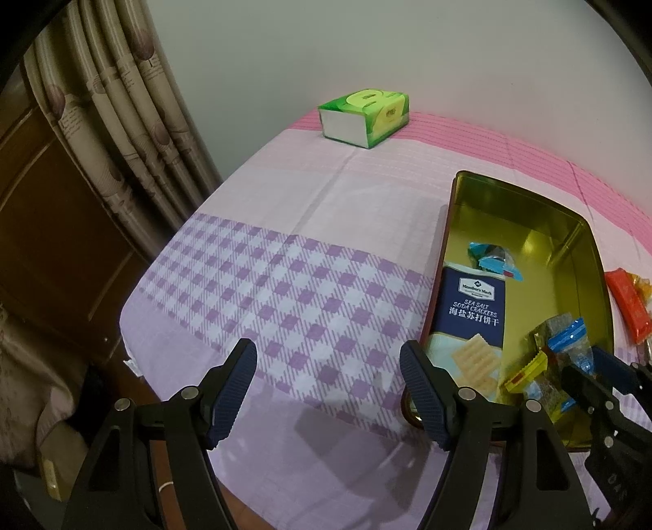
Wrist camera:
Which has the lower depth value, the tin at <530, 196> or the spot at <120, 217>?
tin at <530, 196>
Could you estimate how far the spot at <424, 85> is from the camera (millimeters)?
354
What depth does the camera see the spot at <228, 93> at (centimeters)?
54.4
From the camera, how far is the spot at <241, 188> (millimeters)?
330
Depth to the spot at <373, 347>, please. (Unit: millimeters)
181
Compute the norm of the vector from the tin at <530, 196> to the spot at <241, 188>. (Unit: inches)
14.4
